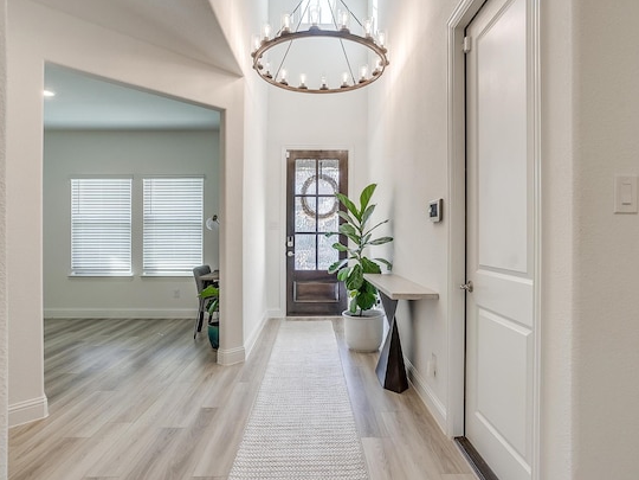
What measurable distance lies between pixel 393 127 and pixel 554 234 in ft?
8.84

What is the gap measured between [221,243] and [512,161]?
8.20 feet

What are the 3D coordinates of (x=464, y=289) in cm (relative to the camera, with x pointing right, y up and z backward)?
(79, -27, -211)

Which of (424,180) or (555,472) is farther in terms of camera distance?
(424,180)

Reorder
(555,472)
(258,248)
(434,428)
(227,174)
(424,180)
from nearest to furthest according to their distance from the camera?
(555,472) < (434,428) < (424,180) < (227,174) < (258,248)

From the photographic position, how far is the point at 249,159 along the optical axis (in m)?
4.00

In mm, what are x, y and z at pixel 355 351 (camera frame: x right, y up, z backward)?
(356, -1086, -3838)

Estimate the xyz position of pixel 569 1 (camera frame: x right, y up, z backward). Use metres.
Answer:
(0.77, 0.73, -1.18)

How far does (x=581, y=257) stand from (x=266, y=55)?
4660 millimetres

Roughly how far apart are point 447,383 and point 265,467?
1.04 metres

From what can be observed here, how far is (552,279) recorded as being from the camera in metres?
1.28

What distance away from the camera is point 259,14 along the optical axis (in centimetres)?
448

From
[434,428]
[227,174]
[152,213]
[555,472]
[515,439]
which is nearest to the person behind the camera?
[555,472]

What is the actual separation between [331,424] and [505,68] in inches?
82.1

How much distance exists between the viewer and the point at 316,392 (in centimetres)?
284

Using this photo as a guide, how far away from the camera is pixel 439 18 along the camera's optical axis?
92.8 inches

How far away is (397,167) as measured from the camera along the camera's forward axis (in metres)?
3.59

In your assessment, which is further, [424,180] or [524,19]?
[424,180]

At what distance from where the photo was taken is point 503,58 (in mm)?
1683

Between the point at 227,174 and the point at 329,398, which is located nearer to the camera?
the point at 329,398

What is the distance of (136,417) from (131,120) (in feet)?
12.7

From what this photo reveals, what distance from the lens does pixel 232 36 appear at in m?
3.09

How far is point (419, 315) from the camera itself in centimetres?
281
